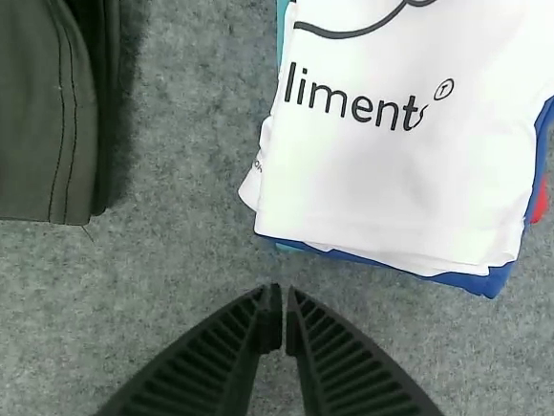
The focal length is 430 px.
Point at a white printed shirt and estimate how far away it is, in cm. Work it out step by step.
Pixel: (415, 131)
Opposite edges: (278, 79), (546, 147)
Apparent span = sqrt((546 - 278)^2 + (147 - 79)^2) = 276 px
Physical span ≈ 13.5 cm
Distance from the camera = focal length * physical span / apparent span = 430 * 13.5 / 276 = 21.0 cm
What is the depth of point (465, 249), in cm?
20.4
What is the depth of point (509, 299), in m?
0.29
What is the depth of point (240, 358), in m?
0.10
